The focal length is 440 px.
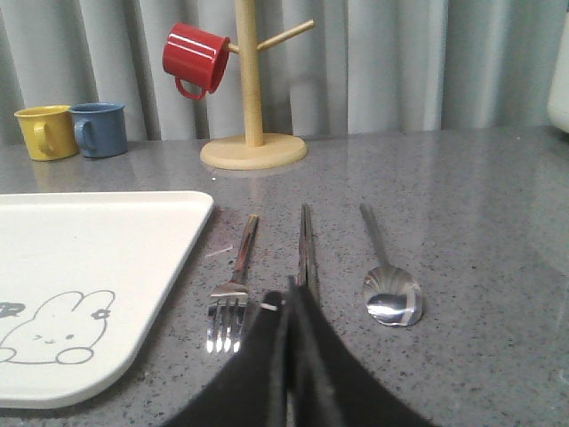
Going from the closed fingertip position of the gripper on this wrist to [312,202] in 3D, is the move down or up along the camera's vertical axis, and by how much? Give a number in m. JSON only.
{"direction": "up", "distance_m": 0.033}

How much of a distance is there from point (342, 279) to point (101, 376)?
16.3cm

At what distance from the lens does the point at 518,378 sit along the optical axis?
0.22m

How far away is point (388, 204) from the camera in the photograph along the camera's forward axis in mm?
429

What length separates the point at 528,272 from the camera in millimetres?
305

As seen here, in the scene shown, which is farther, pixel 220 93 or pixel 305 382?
pixel 220 93

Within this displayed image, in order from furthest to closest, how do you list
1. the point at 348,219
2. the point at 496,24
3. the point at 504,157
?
the point at 496,24, the point at 504,157, the point at 348,219

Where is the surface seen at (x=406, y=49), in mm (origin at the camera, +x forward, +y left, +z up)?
(652, -185, 228)

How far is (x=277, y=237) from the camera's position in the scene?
1.220ft

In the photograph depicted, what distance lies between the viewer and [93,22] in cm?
64.8

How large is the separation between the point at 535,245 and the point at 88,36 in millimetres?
644

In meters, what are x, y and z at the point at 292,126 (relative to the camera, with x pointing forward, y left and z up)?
(0.696, -0.018, 0.122)

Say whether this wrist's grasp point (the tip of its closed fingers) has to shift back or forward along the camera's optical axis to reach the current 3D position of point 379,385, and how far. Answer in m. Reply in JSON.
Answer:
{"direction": "back", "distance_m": 0.045}

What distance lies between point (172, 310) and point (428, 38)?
54.4 centimetres

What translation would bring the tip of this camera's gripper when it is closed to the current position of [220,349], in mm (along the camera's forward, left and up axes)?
(132, 38, -51)

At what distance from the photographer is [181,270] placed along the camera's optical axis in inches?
13.00

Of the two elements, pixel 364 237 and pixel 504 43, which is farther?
pixel 504 43

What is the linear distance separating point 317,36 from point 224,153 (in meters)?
0.22

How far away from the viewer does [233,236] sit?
380 millimetres

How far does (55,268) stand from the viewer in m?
0.34

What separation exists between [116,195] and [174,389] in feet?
0.91

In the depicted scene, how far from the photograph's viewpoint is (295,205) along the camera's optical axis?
439 mm

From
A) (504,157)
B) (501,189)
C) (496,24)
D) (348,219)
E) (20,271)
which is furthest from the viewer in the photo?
(496,24)

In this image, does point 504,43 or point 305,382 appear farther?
point 504,43

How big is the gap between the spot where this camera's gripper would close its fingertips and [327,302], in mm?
173

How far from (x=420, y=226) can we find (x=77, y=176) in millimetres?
425

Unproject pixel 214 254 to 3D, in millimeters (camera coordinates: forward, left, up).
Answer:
(351, 54, -41)
